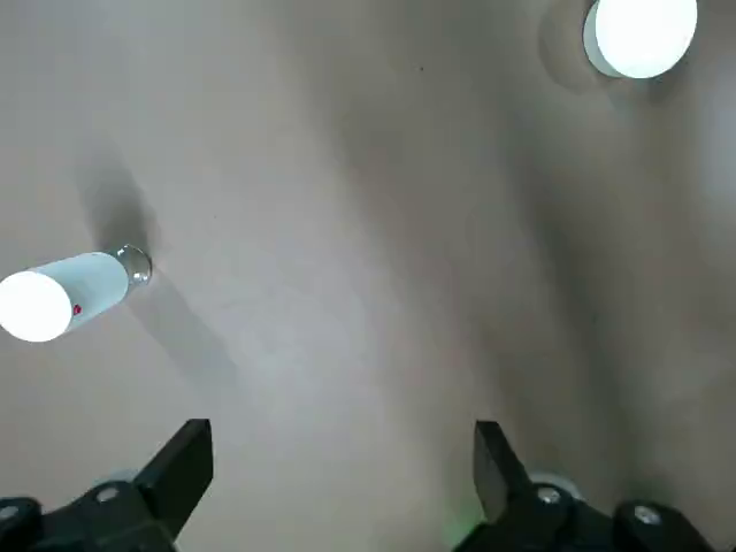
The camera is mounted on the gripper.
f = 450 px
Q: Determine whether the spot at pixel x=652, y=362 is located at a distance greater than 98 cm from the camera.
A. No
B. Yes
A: A
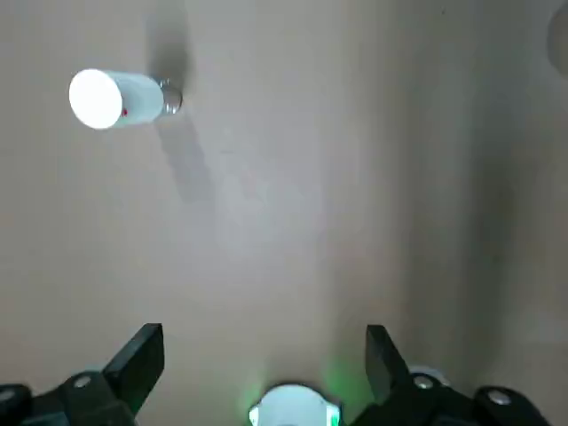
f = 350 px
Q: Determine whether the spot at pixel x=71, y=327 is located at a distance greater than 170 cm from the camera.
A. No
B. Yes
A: A
